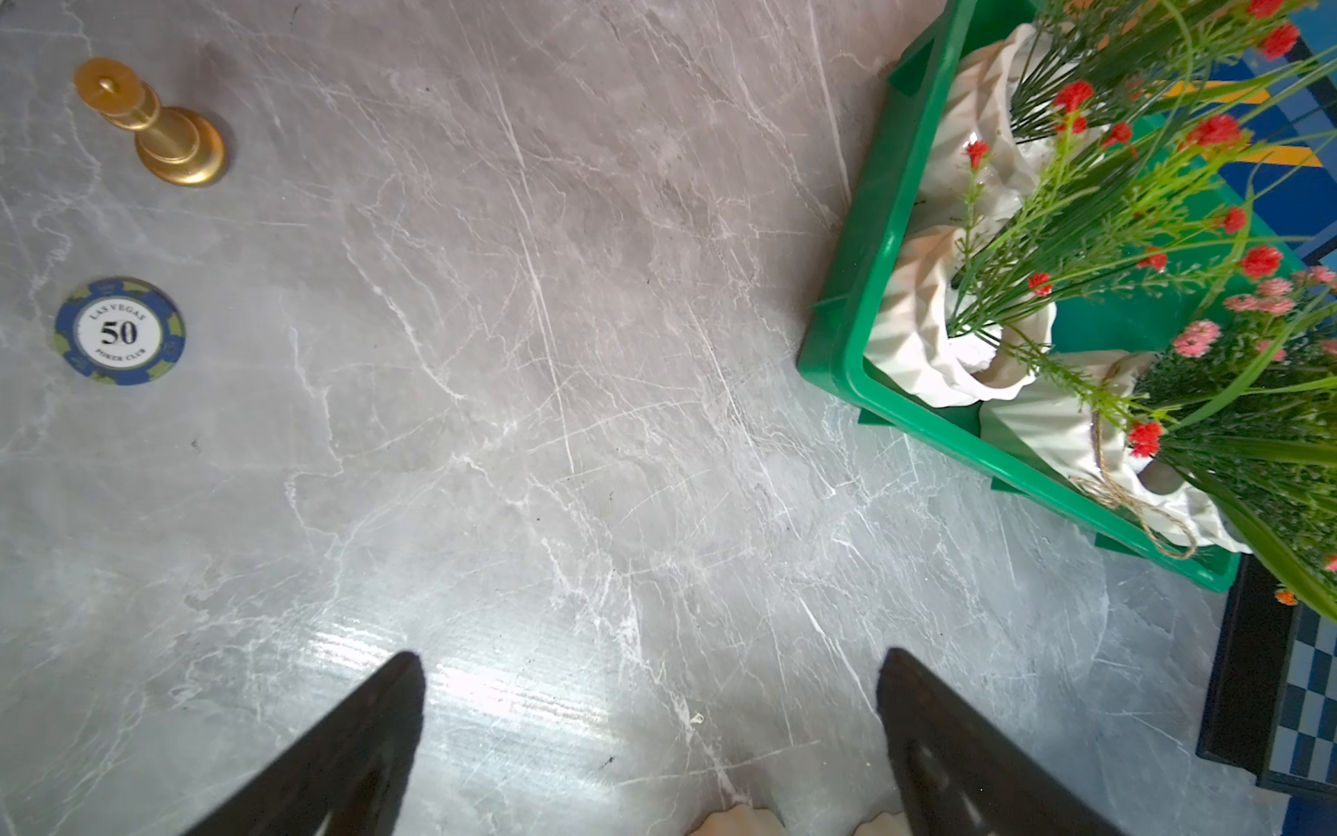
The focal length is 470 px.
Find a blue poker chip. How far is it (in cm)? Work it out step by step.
Position in the image: (118, 320)
Opposite edges: (120, 279), (120, 384)
Size in the image = 384 - 279 = 105 px
True size: about 4.0 cm
Distance from the camera = focal length * true size / size in the image = 470 * 4.0 / 105 = 17.9 cm
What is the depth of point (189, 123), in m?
0.18
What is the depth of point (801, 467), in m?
0.29
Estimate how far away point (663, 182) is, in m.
0.26
